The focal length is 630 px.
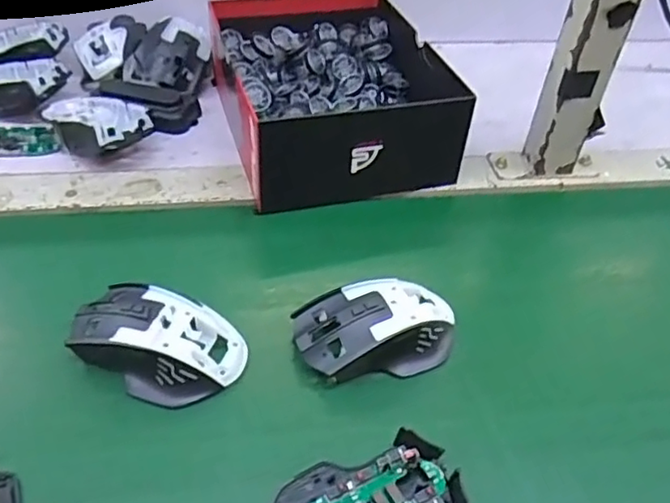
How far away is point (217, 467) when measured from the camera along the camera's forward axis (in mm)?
369

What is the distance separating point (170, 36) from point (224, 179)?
7.42 inches

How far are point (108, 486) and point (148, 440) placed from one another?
0.03 metres

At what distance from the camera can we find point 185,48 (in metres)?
0.65

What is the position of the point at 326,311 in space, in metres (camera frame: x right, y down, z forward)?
(-0.006, 0.041, 0.431)

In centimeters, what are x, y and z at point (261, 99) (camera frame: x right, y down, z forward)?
(-6.5, -13.3, 55.1)

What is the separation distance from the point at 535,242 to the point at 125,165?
15.13 inches

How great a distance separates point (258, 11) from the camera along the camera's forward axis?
0.64 metres

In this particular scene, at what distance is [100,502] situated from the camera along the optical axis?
348 millimetres

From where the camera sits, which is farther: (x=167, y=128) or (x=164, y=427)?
(x=167, y=128)

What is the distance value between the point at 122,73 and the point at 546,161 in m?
0.44

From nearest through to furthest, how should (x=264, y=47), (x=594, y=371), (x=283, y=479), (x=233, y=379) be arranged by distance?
(x=283, y=479)
(x=233, y=379)
(x=594, y=371)
(x=264, y=47)

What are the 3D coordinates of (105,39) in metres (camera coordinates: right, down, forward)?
(-0.235, -0.217, 0.639)

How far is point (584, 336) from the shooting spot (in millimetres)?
564

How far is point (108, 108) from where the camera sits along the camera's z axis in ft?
1.95

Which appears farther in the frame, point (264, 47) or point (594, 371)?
point (264, 47)

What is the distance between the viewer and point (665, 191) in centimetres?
57.8

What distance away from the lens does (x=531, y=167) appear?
23.38 inches

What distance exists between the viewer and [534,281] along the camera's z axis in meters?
0.58

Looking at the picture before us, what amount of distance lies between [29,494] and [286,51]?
46.0 centimetres

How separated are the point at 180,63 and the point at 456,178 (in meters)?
0.31

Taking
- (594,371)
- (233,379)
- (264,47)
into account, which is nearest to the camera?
(233,379)

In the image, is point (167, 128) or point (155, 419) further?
point (167, 128)
